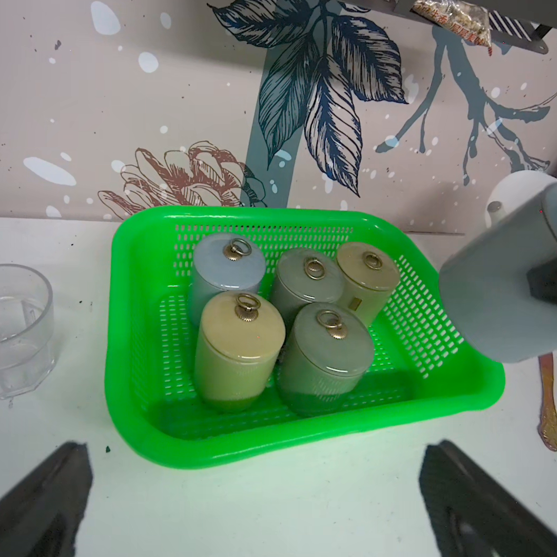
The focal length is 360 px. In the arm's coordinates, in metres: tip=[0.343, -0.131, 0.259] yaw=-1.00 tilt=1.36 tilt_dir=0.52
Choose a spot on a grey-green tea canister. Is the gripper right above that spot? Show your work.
Grey-green tea canister: pixel (230, 266)
Where the gripper would land: below the image
Gap right in the image ≈ 0.004 m
Gap up in the image ≈ 0.228 m
Image right, in the arm's axes = (cos(yaw), sin(yaw)) = (cos(-1.00), sin(-1.00)) = (0.540, -0.841)
Image up, in the arm's axes = (-sin(yaw), cos(yaw)) = (0.841, 0.540)
Move = gap right × image right + gap up × image up = 0.004 × (0.540, -0.841) + 0.228 × (0.841, 0.540) = (0.194, 0.120) m
New position = tip + move = (0.343, -0.131) + (0.194, 0.120) = (0.537, -0.011) m
Distance to move = √(0.194² + 0.120²) = 0.228 m
Lined up (within 0.02 m)? 0.228 ≥ 0.02, so no
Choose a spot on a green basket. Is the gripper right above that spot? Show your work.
Green basket: pixel (430, 378)
Where the gripper would land: below the image
Gap right in the image ≈ 0.252 m
Gap up in the image ≈ 0.189 m
Image right, in the arm's axes = (cos(yaw), sin(yaw)) = (cos(-1.00), sin(-1.00)) = (0.540, -0.841)
Image up, in the arm's axes = (-sin(yaw), cos(yaw)) = (0.841, 0.540)
Move = gap right × image right + gap up × image up = 0.252 × (0.540, -0.841) + 0.189 × (0.841, 0.540) = (0.295, -0.110) m
New position = tip + move = (0.343, -0.131) + (0.295, -0.110) = (0.638, -0.241) m
Distance to move = √(0.295² + (-0.110)²) = 0.315 m
Lined up (within 0.02 m)? 0.315 ≥ 0.02, so no
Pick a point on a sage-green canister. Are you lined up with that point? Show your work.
Sage-green canister: pixel (241, 334)
Where the gripper would land: below the image
Gap right in the image ≈ 0.018 m
Gap up in the image ≈ 0.152 m
Image right, in the arm's axes = (cos(yaw), sin(yaw)) = (cos(-1.00), sin(-1.00)) = (0.540, -0.841)
Image up, in the arm's axes = (-sin(yaw), cos(yaw)) = (0.841, 0.540)
Move = gap right × image right + gap up × image up = 0.018 × (0.540, -0.841) + 0.152 × (0.841, 0.540) = (0.138, 0.067) m
New position = tip + move = (0.343, -0.131) + (0.138, 0.067) = (0.481, -0.064) m
Distance to move = √(0.138² + 0.067²) = 0.153 m
Lined up (within 0.02 m)? 0.153 ≥ 0.02, so no
